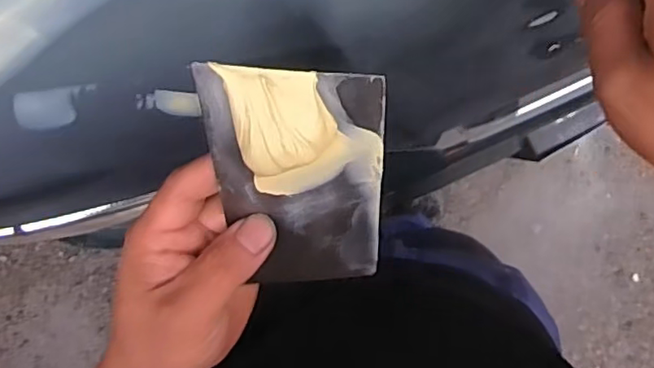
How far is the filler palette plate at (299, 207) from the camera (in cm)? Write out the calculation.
Edges: (284, 69), (284, 282)
Real span ≈ 9.5 cm
Span in pixels = 282 − 69 = 213 px
Focal length ≈ 590 px
Distance = focal length × real span ÷ span in pixels = 590 × 9.5 ÷ 213 = 26.3 cm
